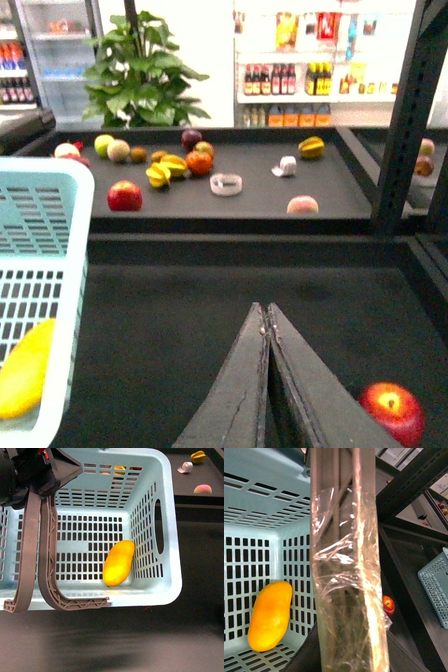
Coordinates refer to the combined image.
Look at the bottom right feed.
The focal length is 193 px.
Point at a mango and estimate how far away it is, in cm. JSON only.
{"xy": [270, 616], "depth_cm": 30.1}
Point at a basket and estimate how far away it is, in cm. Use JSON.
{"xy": [230, 506], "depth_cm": 23.0}
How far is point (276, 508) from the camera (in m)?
0.250
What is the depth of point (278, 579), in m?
0.366
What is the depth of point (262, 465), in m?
0.156
